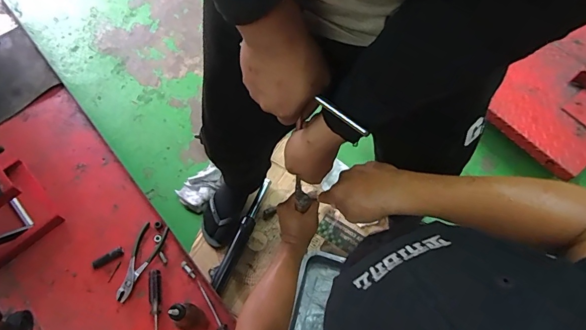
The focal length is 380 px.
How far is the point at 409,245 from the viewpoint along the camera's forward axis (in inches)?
9.44

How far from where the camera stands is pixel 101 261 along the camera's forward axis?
902mm

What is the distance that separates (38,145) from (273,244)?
0.725 meters

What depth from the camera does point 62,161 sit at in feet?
3.361

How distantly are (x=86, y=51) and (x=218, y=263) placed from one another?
0.958 m

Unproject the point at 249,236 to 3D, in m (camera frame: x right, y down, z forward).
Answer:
(-0.130, 0.209, 1.095)

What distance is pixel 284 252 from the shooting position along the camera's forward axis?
74.0cm

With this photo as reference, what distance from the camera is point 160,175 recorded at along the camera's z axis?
1176 mm

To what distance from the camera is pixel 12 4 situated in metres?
1.488

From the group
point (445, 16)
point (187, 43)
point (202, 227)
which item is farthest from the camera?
point (187, 43)

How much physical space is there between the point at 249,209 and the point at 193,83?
1.759ft

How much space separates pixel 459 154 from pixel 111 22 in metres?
1.397

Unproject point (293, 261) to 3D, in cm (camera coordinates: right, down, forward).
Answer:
(-0.1, 18.4, 72.3)

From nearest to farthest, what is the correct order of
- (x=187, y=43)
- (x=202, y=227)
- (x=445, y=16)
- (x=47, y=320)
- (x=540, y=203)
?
(x=540, y=203)
(x=445, y=16)
(x=47, y=320)
(x=202, y=227)
(x=187, y=43)

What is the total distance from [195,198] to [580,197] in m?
0.902

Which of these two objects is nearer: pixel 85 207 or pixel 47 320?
pixel 47 320

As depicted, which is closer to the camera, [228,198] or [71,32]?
[228,198]

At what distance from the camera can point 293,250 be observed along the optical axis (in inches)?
28.82

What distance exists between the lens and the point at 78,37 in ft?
4.691

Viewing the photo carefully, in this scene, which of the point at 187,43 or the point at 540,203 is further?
the point at 187,43

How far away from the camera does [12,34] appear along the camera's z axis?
1231 millimetres

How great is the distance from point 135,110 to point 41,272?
618 mm

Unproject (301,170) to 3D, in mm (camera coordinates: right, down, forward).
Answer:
(11, 9, 541)
